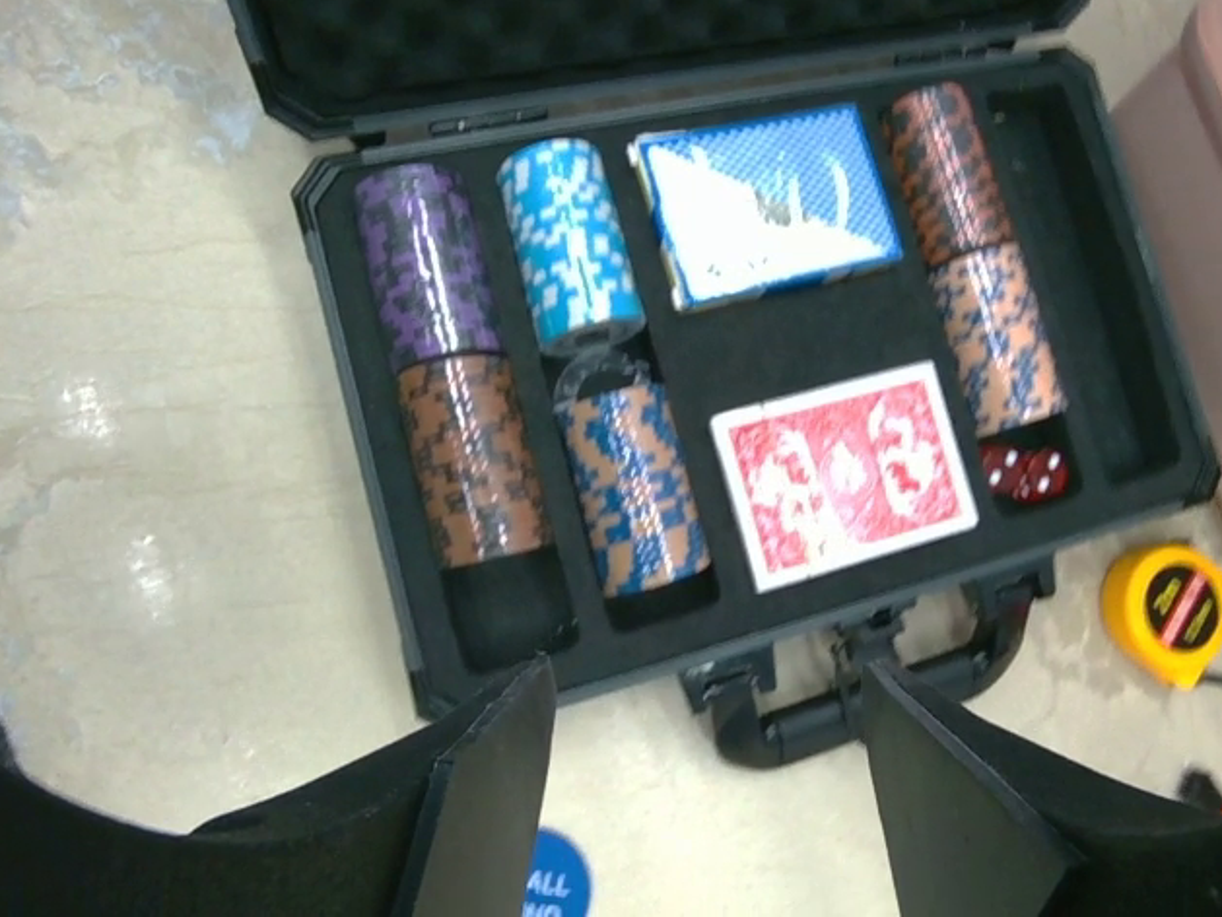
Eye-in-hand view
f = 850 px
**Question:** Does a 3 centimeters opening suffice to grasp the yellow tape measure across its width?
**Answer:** No.

